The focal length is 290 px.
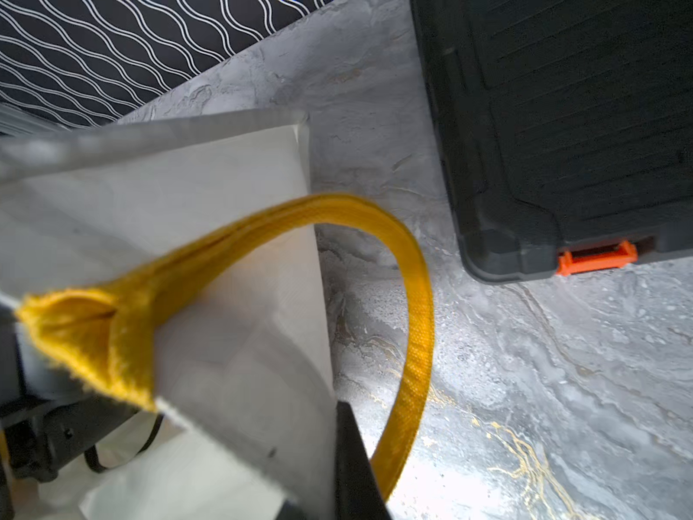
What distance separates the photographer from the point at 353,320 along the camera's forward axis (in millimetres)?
316

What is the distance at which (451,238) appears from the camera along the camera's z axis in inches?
11.03

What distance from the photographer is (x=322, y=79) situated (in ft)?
1.181

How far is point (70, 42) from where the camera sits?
42.6 cm

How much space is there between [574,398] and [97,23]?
69.5 cm

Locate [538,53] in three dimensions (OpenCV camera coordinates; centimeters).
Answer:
(12.5, -12.6, 19.1)

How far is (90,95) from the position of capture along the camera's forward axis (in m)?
0.527

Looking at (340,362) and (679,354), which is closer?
(679,354)

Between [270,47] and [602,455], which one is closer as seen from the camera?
[602,455]

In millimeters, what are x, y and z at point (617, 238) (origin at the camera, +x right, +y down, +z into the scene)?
(154, -11, 169)

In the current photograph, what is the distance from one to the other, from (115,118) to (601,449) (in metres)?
0.865

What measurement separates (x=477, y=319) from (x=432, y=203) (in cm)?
11.0

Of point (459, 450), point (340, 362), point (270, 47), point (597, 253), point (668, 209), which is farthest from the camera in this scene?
point (270, 47)

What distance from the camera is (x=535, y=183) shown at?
0.186 meters

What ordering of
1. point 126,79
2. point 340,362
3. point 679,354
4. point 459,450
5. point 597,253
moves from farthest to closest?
1. point 126,79
2. point 340,362
3. point 459,450
4. point 679,354
5. point 597,253

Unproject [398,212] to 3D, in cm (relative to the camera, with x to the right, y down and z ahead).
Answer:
(5.4, -4.6, 30.4)

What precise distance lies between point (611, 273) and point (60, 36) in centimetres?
72.8

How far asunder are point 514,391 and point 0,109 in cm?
95.1

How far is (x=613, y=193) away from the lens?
0.169 metres

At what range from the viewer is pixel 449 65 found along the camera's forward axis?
0.711 feet

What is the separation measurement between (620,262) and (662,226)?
27 millimetres

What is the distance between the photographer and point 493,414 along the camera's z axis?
25.5cm
